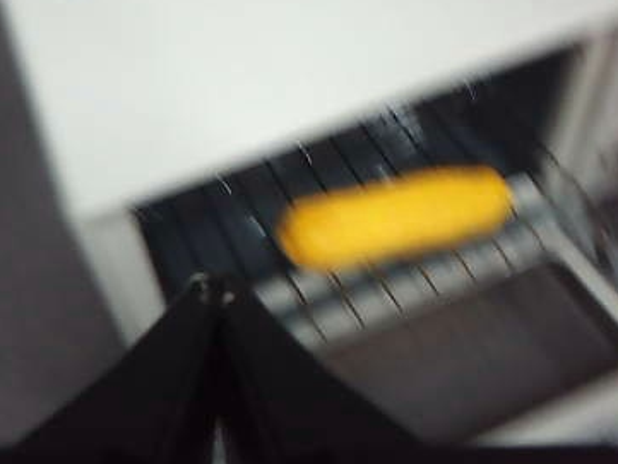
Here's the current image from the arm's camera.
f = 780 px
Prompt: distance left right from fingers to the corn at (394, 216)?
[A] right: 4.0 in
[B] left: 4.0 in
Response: A

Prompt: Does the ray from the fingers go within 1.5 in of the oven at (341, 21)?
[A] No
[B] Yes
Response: A

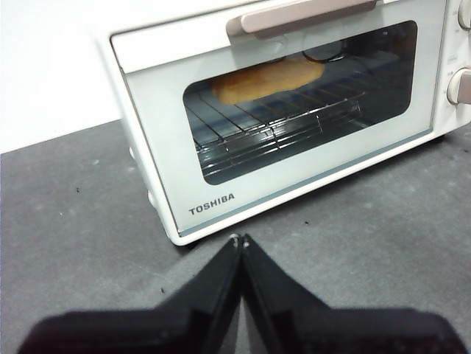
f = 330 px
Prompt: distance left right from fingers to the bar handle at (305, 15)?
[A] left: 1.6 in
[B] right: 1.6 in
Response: B

